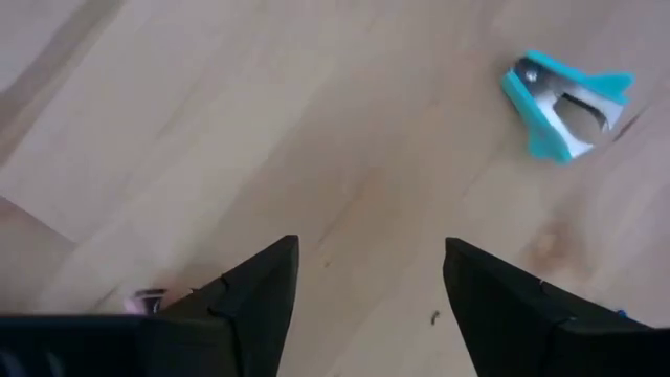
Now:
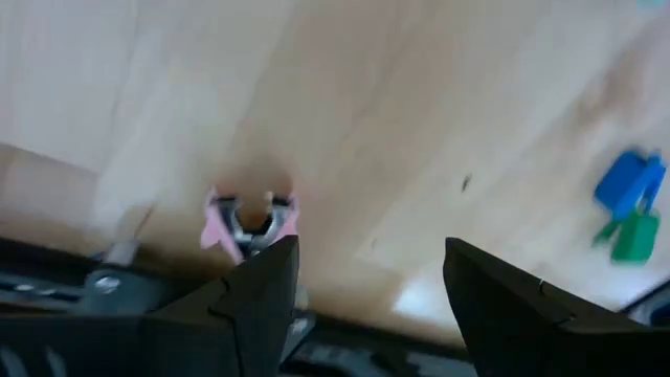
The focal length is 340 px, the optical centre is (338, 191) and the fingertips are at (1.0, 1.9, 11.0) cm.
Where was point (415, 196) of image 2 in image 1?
[381, 322]
